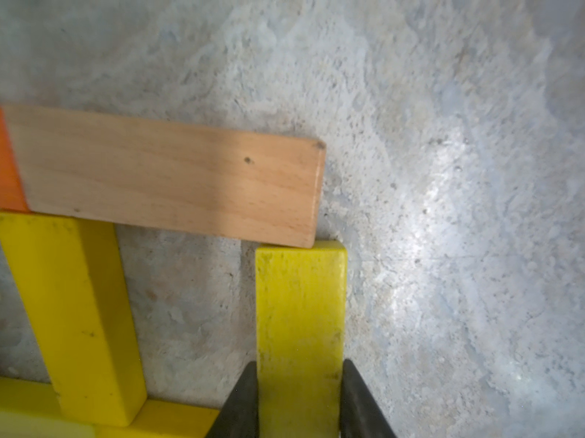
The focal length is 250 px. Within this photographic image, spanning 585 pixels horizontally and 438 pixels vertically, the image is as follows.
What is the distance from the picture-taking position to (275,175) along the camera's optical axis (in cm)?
7.1

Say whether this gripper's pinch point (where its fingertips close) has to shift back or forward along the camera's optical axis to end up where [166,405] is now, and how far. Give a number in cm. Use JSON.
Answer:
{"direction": "forward", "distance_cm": 2.1}

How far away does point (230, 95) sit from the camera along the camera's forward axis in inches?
3.01

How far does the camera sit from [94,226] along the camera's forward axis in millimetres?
85

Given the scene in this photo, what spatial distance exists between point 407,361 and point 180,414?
104mm

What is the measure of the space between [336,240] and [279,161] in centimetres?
3.2

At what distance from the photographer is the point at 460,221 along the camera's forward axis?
0.082m

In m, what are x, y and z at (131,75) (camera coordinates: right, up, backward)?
(-0.048, 0.040, -0.077)

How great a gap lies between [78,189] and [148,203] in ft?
0.067

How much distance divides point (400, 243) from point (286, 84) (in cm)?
6.1

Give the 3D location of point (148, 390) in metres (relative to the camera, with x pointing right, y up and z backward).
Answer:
(-0.067, -0.075, -0.114)

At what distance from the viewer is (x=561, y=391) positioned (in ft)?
0.325

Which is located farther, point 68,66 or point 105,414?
point 105,414

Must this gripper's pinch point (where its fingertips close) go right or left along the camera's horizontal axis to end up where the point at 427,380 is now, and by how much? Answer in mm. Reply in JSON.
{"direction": "right", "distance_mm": 55}

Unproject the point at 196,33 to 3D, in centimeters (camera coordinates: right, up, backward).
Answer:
(-2.7, 4.9, -7.3)

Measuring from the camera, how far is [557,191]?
7.8cm

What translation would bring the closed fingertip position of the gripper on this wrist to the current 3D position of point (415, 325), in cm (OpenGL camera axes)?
(4.5, 1.5, -0.1)

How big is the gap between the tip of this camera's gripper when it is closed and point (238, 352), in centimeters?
2.8

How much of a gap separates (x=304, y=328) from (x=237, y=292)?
1.23 inches

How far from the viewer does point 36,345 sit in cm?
11.1

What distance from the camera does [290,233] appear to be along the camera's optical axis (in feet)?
0.246

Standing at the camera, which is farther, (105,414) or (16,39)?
(105,414)

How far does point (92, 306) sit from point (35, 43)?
7.8 centimetres

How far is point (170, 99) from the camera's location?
0.078m

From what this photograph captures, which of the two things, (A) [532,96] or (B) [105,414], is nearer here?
(A) [532,96]
